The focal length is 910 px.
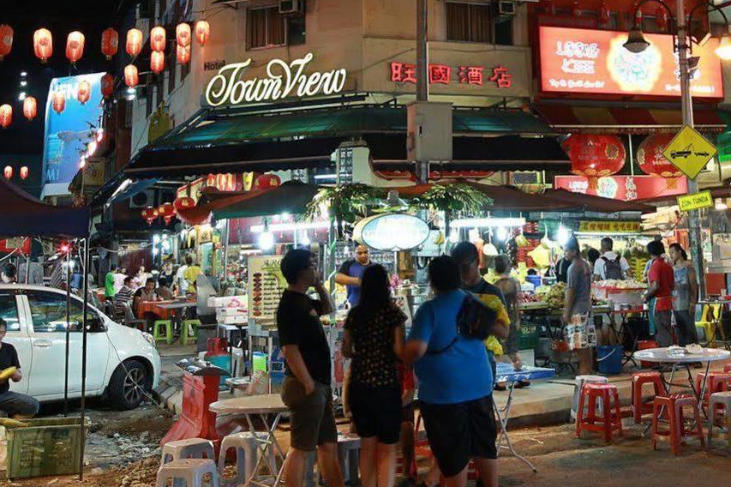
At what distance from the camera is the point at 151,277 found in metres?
26.0

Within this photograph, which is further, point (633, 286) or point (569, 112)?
point (569, 112)

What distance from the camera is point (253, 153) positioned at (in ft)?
62.3

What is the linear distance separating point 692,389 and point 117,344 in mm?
7996

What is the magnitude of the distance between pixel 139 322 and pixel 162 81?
8.98 m

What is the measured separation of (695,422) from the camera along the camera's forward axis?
909 cm

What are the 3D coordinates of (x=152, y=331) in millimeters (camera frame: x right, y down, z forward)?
(-5251, 2092, 23456)

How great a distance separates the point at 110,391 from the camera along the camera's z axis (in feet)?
44.8

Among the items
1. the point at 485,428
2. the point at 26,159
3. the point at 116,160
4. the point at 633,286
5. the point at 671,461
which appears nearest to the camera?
the point at 485,428

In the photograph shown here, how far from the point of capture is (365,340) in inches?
275

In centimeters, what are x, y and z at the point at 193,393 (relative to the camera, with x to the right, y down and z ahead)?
(-157, 134, 876)

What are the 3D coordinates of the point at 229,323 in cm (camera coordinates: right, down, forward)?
(-187, 107, 1302)

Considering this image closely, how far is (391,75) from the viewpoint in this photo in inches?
787

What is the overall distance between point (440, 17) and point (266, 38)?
4.16 m

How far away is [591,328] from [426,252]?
3.21m

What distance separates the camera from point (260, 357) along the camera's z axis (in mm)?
10473

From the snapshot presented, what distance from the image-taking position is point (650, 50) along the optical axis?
2122 cm

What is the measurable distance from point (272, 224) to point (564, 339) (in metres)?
7.84

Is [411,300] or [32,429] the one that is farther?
[411,300]

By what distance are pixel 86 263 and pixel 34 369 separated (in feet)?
8.25

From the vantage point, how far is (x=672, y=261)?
16.0m

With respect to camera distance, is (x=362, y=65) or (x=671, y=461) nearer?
(x=671, y=461)

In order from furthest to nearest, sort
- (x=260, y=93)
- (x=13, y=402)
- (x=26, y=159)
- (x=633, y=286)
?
(x=26, y=159) > (x=260, y=93) > (x=633, y=286) > (x=13, y=402)
